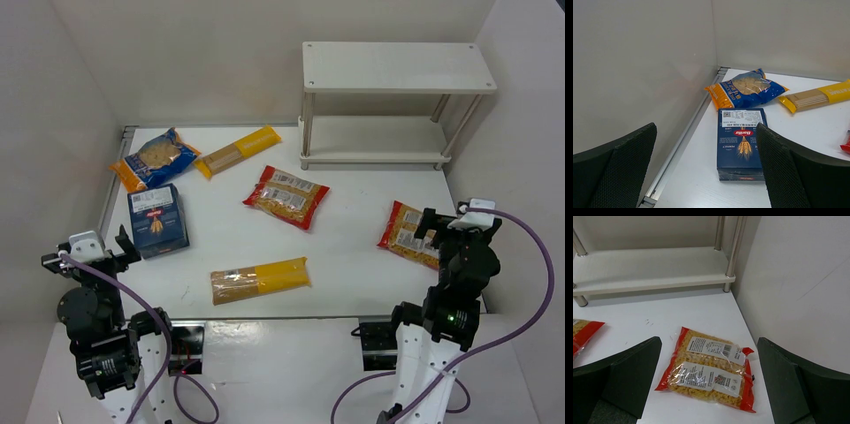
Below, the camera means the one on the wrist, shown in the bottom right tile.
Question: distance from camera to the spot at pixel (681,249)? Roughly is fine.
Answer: roughly 63 cm

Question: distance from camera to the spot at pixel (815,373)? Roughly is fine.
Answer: roughly 7 cm

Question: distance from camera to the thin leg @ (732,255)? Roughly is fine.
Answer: roughly 50 cm

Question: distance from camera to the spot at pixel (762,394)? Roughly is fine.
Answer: roughly 41 cm

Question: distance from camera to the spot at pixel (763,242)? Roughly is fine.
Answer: roughly 43 cm

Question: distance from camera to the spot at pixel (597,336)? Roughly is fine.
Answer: roughly 45 cm

